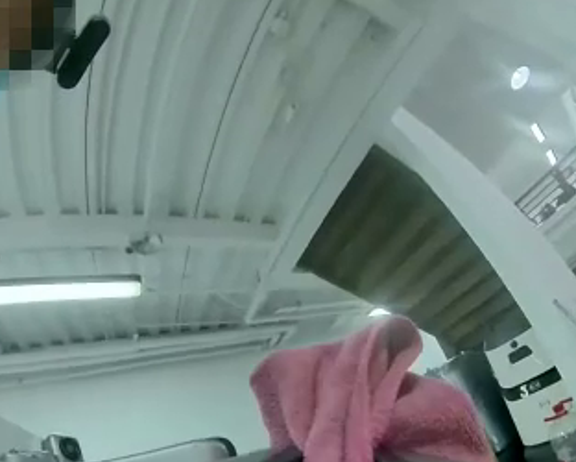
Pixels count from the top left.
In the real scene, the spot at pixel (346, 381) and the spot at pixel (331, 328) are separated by 4.2 m, point to point.
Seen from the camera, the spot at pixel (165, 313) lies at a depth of 2.8 m.
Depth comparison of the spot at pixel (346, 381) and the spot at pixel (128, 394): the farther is the spot at pixel (128, 394).
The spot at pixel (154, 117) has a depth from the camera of 1.6 m.
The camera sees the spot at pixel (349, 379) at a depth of 0.1 m.
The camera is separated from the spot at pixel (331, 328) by 4.0 m.
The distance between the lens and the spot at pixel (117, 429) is 2.1 m.
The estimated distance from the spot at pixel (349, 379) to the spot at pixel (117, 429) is 3.2 m.
